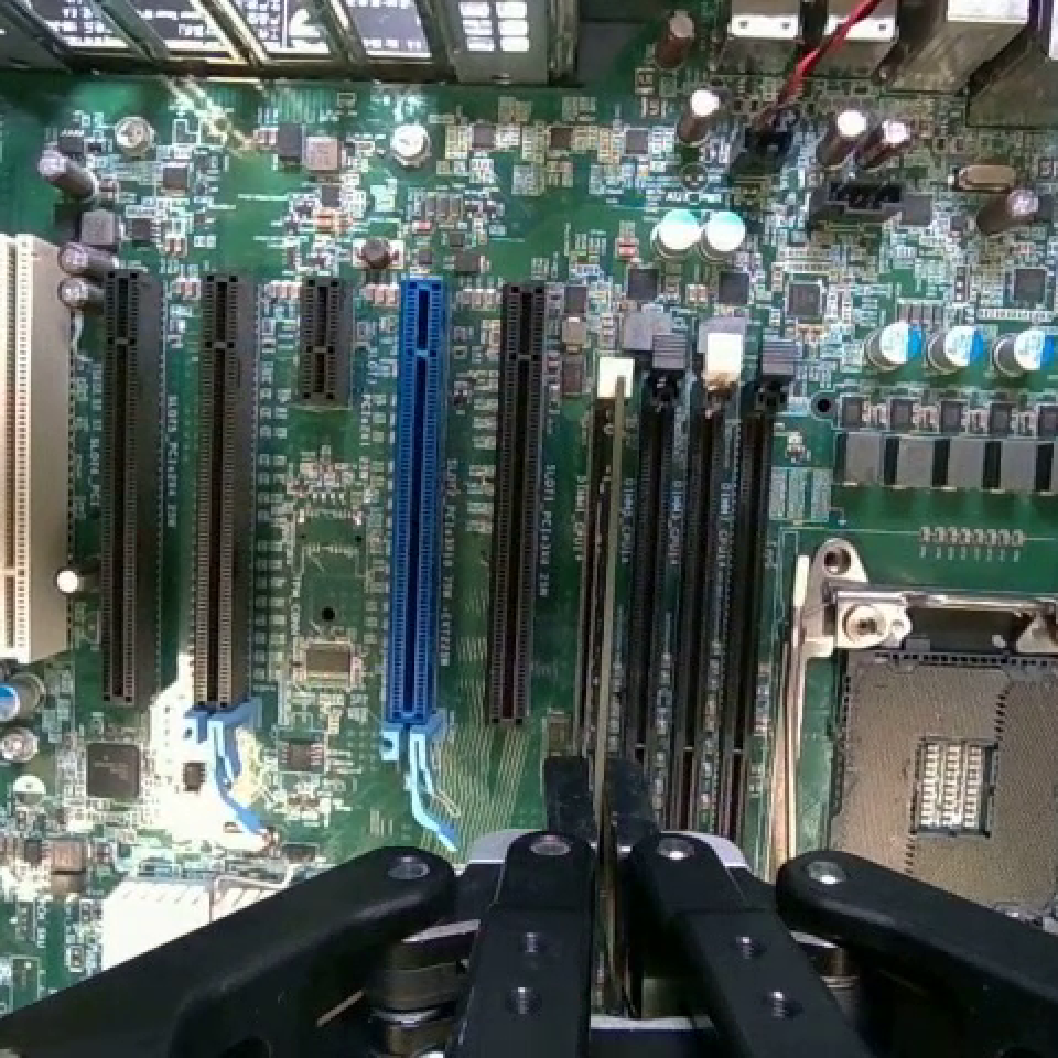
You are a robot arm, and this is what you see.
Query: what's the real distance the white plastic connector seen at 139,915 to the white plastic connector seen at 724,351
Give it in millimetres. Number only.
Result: 167
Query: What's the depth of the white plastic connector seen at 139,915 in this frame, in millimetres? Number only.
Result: 183
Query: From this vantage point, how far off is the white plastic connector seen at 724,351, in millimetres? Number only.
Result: 160
